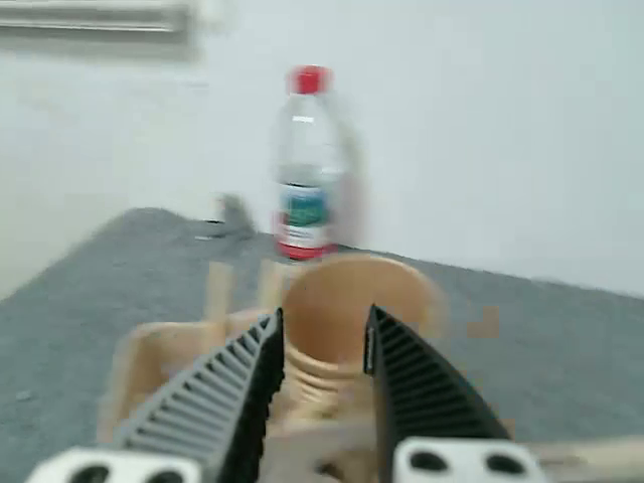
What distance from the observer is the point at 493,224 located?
0.490 m

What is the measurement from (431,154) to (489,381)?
228mm

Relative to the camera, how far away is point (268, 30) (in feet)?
1.527

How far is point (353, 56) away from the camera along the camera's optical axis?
1.476 feet

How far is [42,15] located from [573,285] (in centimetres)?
65.9

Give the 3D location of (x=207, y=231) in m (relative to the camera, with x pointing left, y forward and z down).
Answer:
(0.147, 0.594, -0.014)

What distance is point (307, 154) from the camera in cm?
42.6

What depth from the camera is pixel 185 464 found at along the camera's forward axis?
0.229 feet

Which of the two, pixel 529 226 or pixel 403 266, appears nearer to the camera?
pixel 403 266

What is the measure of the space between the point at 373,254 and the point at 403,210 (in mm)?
66

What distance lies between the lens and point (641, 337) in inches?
16.87

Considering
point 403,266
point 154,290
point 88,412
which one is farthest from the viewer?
point 154,290

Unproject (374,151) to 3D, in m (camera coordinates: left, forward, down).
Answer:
(-0.059, 0.491, -0.098)

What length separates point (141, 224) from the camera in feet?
2.024

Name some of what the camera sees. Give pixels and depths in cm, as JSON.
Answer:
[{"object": "cups", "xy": [346, 297], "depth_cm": 23.5}, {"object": "red cap", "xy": [309, 81], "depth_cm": 39.6}]

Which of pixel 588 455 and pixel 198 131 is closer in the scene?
pixel 588 455

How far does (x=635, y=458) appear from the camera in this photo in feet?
1.069

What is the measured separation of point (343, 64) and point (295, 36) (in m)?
0.057
